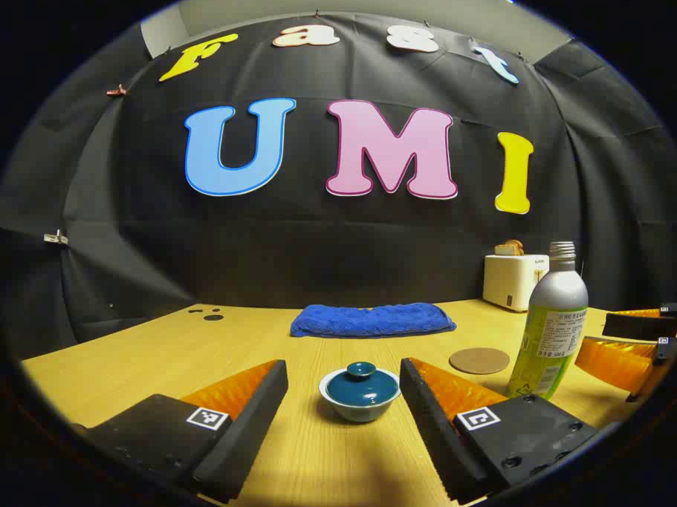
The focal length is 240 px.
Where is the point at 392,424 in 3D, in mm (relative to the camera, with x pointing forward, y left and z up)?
(169, -51, -189)

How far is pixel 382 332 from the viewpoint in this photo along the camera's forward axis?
1.439 feet

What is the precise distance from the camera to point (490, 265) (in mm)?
627

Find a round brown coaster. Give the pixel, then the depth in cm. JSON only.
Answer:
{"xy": [479, 360], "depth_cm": 27.5}

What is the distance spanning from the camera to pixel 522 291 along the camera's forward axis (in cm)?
47.7

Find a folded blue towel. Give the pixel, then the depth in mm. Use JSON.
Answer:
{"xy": [373, 319], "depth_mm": 487}

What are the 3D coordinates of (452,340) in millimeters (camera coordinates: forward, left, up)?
(380, -213, -183)

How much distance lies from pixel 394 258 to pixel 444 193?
0.831ft

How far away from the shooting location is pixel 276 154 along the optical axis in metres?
0.56

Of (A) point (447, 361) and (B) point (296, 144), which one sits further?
(B) point (296, 144)

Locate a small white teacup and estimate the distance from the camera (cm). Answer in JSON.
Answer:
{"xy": [360, 410], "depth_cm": 16.2}

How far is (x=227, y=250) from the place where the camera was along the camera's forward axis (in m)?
0.61

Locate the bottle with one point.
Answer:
(549, 324)

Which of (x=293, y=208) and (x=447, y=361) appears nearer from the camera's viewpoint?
(x=447, y=361)

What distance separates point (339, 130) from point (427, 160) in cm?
25.4

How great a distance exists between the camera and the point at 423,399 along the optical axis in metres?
0.09

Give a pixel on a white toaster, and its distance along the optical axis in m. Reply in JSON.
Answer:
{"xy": [514, 280], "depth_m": 0.505}

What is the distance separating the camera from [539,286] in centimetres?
15.6

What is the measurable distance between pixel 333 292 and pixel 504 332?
1.481 feet

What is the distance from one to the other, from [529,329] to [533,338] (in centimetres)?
1.2

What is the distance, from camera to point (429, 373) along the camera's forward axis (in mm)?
115

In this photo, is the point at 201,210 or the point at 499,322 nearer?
the point at 499,322
